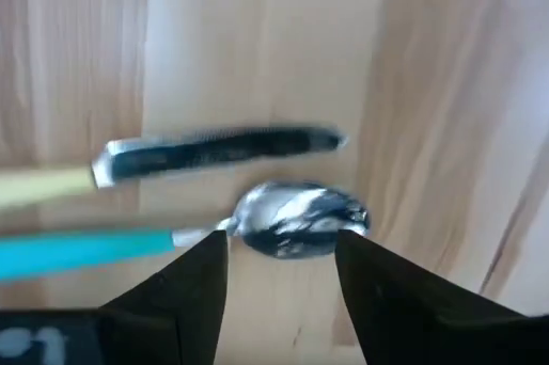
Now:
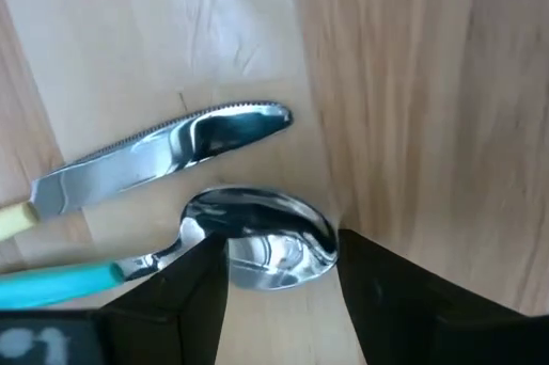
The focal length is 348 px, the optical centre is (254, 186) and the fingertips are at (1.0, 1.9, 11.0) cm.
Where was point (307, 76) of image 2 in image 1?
[361, 116]
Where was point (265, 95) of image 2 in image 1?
[330, 122]
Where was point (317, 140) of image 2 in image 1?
[354, 159]
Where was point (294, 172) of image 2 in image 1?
[332, 177]
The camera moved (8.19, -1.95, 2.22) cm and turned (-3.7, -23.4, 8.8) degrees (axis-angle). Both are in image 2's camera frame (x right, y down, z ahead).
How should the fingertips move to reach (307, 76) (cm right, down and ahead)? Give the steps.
Match in image 1: (361, 116)
Lens distortion: small
Without the rotation = (361, 116) rotated by (3.7, 23.4, -8.8) degrees = (536, 38)
Parallax in x = 536 - 307 = 229 px
Pixels from centre = 536 - 254 = 282 px
Depth = (focal length * move right - pixels from centre * move ahead) / parallax = (348 * 8.19 - 282 * 2.22) / 229 = (2850.12 - 626.04) / 229 = 2224.08 / 229 = 9.7 cm
Right of the camera = (x - centre x) * depth / focal length = (307 - 254) * 9.7 / 348 = 1.5 cm
Down from the camera = (y - centre y) * depth / focal length = (76 - 186) * 9.7 / 348 = -3.1 cm
From the fingertips = (right, down, depth) - fingertips = (1.5, -3.1, 9.7) - (1.0, 1.9, 11.0) = (0.5, -5.0, -1.3) cm
Is that point where the fingertips would close? no
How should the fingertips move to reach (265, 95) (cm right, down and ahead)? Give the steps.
Match in image 1: (330, 122)
Lens distortion: small
Without the rotation = (330, 122) rotated by (3.7, 23.4, -8.8) degrees = (490, 57)
Parallax in x = 490 - 265 = 225 px
Pixels from centre = 490 - 254 = 236 px
Depth = (focal length * move right - pixels from centre * move ahead) / parallax = (348 * 8.19 - 236 * 2.22) / 225 = (2850.12 - 523.92) / 225 = 2326.2 / 225 = 10.3 cm
Right of the camera = (x - centre x) * depth / focal length = (265 - 254) * 10.3 / 348 = 0.3 cm
Down from the camera = (y - centre y) * depth / focal length = (95 - 186) * 10.3 / 348 = -2.7 cm
From the fingertips = (right, down, depth) - fingertips = (0.3, -2.7, 10.3) - (1.0, 1.9, 11.0) = (-0.7, -4.6, -0.7) cm
Is that point where the fingertips would close? no
